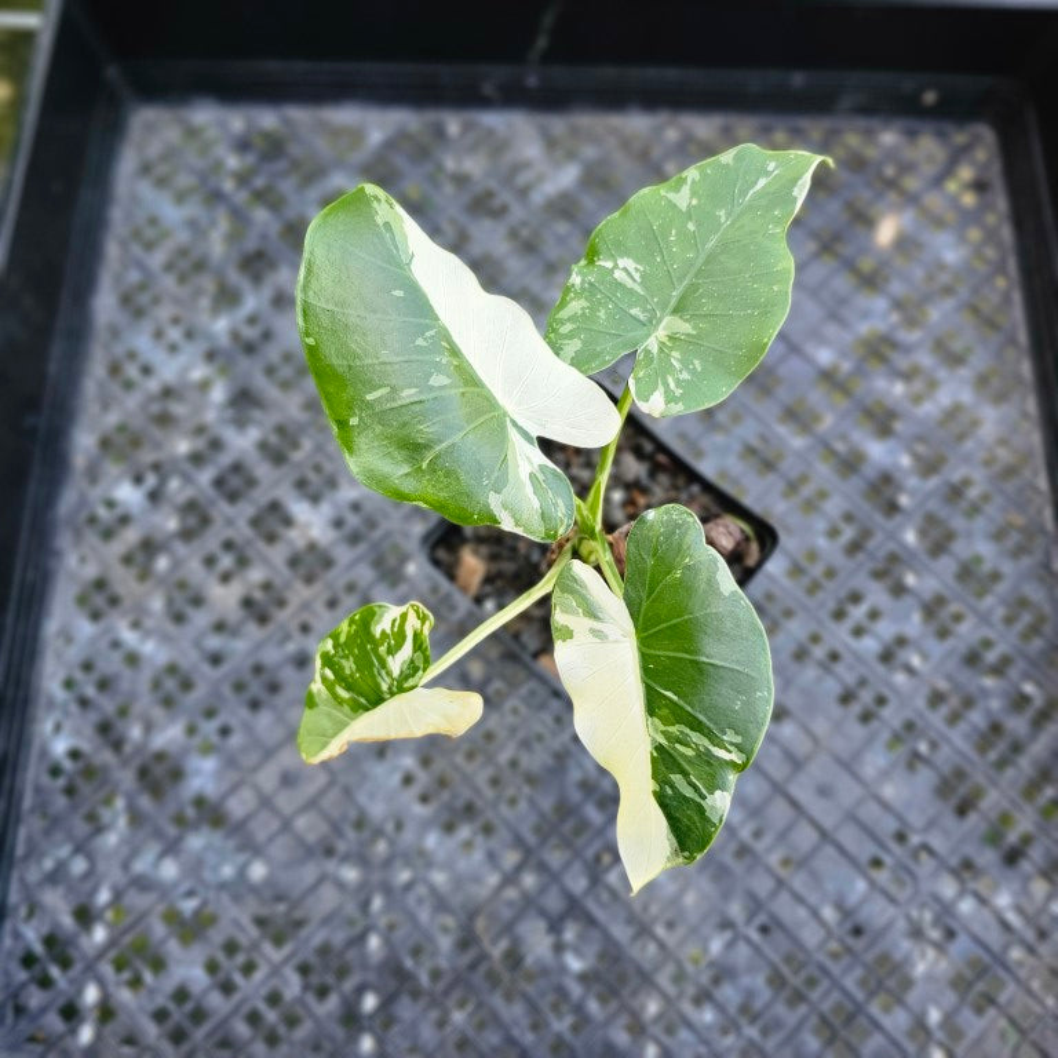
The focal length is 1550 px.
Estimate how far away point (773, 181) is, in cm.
52.7
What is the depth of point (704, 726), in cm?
49.9
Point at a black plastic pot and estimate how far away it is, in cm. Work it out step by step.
Location: (638, 495)
Opposite edges: (445, 575), (723, 489)
Apparent size = √((723 - 445)² + (575 - 489)²) = 291 px
True size ≈ 12.2 cm
Distance from the camera = focal length × true size / apparent size = 1550 × 12.2 / 291 = 65.0 cm
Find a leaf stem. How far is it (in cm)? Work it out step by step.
Location: (499, 617)
Opposite edges: (419, 685), (572, 554)
Apparent size = √((572 - 419)² + (685 - 554)²) = 201 px
True size ≈ 7.1 cm
Distance from the camera = focal length × true size / apparent size = 1550 × 7.1 / 201 = 54.8 cm
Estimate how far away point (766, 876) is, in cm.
66.8
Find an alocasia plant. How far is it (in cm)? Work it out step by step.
Location: (485, 464)
Opposite edges: (590, 239), (634, 889)
Apparent size = √((634 - 590)² + (889 - 239)²) = 651 px
True size ≈ 21.6 cm
Distance from the camera = focal length × true size / apparent size = 1550 × 21.6 / 651 = 51.4 cm
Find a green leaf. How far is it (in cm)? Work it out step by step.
Location: (664, 686)
Opposite edges: (653, 513), (675, 865)
Apparent size = √((675 - 653)² + (865 - 513)²) = 353 px
True size ≈ 11.6 cm
Distance from the camera = focal length × true size / apparent size = 1550 × 11.6 / 353 = 50.9 cm
